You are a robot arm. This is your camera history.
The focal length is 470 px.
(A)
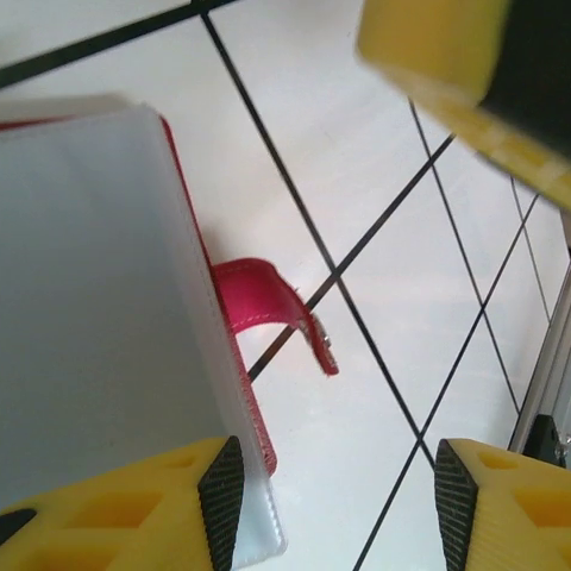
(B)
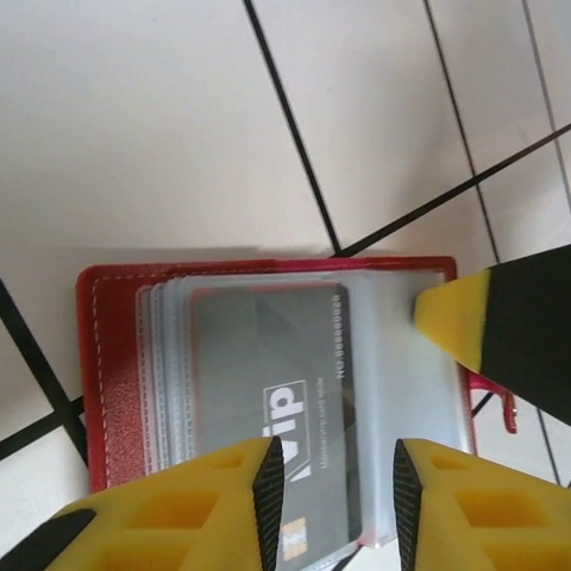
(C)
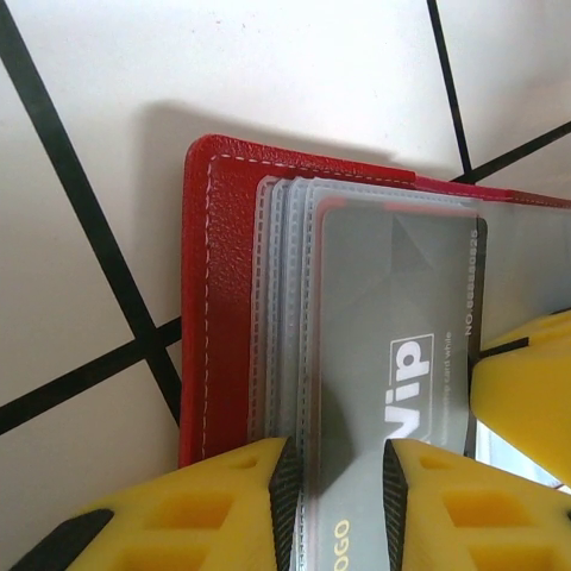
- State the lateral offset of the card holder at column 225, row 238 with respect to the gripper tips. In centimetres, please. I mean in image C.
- 2.0 cm left
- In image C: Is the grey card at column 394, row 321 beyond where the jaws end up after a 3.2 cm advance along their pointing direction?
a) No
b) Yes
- a
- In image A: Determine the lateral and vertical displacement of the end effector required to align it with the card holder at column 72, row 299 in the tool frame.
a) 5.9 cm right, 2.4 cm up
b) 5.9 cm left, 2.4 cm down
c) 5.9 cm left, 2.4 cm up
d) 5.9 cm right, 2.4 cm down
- c
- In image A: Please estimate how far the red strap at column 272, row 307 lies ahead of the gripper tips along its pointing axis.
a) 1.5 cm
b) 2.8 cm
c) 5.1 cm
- c
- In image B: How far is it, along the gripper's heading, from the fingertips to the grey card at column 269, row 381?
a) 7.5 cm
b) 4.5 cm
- b
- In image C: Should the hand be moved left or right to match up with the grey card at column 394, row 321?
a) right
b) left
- a
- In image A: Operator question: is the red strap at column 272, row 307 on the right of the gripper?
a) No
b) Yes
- a
